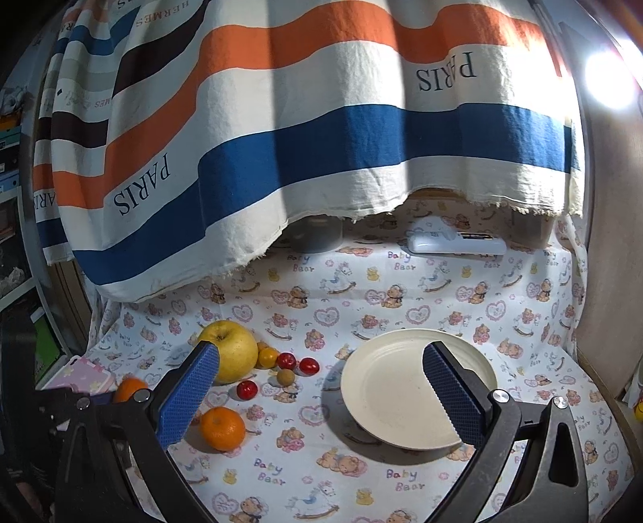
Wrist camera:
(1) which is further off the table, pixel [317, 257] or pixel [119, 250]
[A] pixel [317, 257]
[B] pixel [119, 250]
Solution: B
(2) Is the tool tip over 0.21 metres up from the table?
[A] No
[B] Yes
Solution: A
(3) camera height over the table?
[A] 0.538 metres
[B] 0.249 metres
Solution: B
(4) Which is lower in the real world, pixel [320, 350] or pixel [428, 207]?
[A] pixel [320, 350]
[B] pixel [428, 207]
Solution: A
